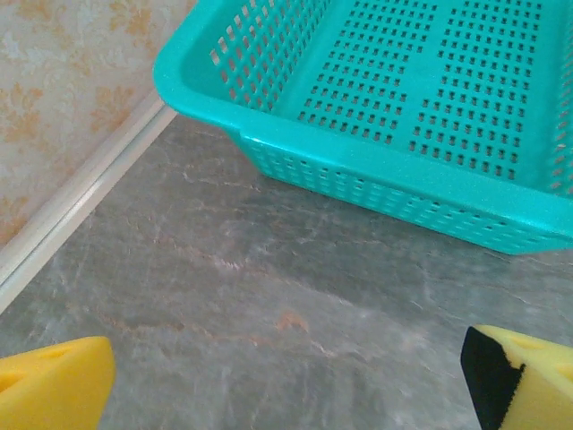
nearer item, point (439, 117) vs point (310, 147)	point (310, 147)
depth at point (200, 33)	19.1 centimetres
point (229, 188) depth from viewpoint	26.7 centimetres
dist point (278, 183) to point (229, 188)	3.8 centimetres
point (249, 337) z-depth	21.8 centimetres
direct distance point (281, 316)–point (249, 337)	2.4 centimetres
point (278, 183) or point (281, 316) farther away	point (278, 183)
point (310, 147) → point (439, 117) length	17.4 centimetres
